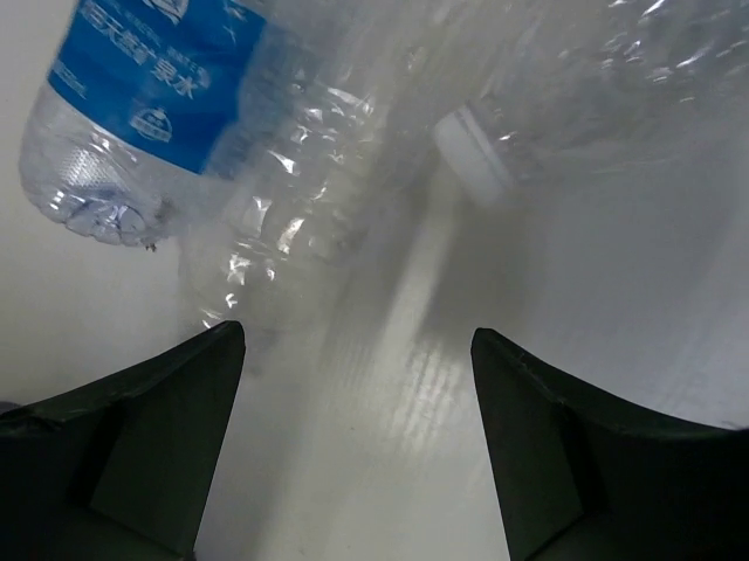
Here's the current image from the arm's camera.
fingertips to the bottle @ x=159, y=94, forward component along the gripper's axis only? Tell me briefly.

Roughly 68 millimetres.

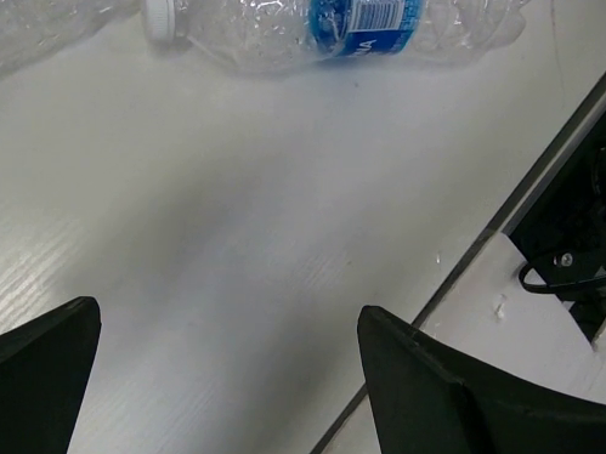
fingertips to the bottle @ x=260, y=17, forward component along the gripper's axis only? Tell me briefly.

Roughly 217 millimetres.

